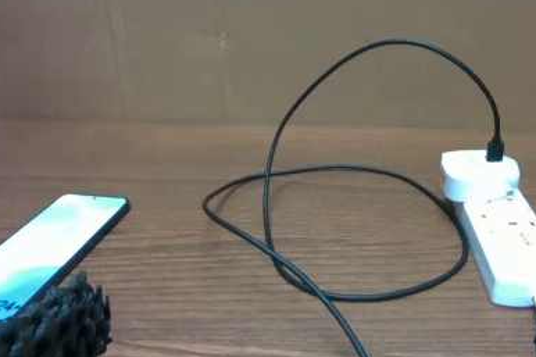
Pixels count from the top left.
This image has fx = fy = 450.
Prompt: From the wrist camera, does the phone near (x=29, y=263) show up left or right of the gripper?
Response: left

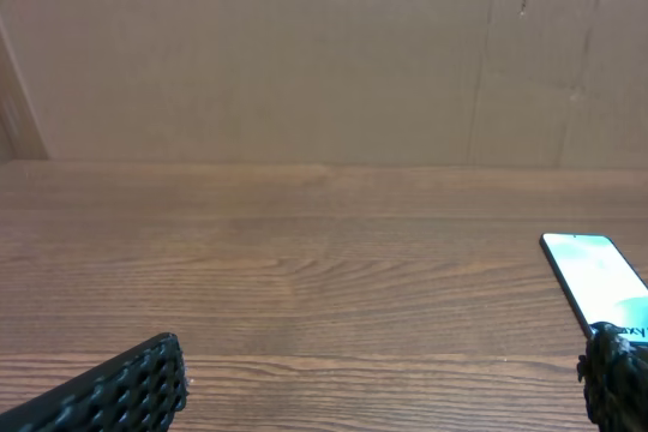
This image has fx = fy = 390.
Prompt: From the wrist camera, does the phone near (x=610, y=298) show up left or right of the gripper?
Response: right

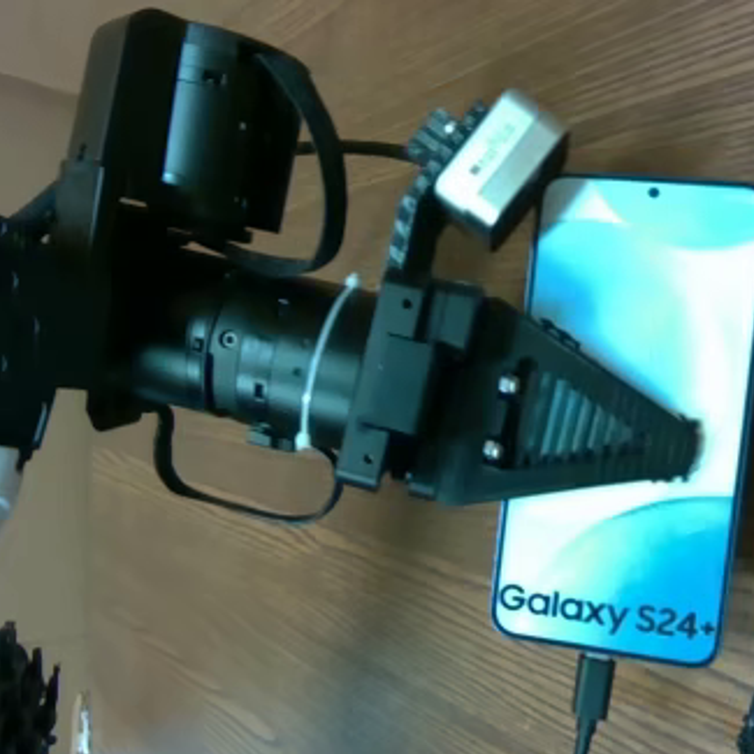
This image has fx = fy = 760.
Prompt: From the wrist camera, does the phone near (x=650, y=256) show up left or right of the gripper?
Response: right

